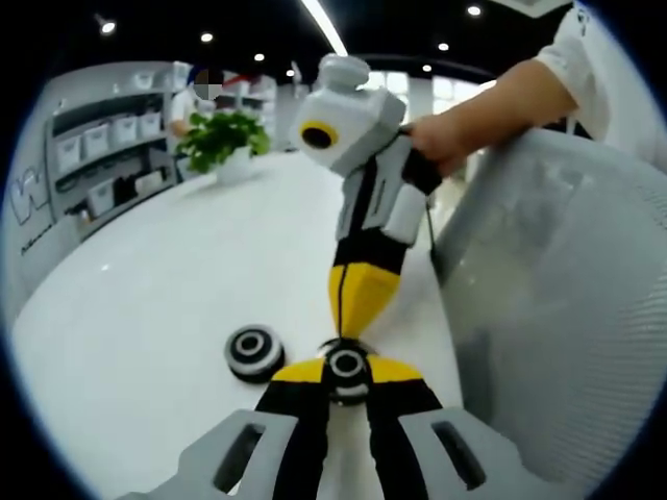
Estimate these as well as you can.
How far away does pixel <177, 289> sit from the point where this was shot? about 214 millimetres
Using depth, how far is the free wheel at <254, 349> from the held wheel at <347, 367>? about 61 millimetres
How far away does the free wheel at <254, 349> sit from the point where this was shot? about 129 millimetres
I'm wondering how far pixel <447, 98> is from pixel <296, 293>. about 5315 millimetres
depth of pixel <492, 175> about 198 millimetres
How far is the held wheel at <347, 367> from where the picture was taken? about 120 millimetres
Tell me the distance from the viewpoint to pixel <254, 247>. about 291 millimetres
